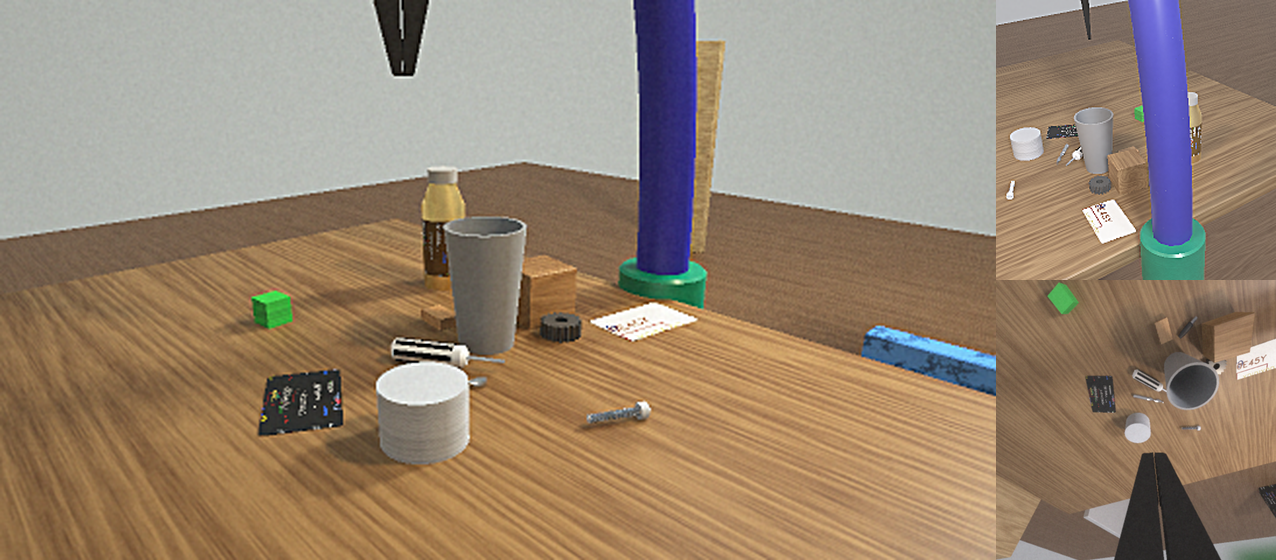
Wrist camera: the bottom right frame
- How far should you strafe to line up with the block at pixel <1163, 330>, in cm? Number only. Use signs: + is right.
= 3.1
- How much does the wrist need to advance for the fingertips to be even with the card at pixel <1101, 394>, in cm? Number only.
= 21.7
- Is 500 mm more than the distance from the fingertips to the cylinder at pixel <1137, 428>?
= Yes.
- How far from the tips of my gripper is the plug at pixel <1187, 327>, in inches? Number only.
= 8.9
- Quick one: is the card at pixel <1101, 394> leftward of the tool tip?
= Yes.
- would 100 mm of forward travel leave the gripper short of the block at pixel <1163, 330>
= Yes.
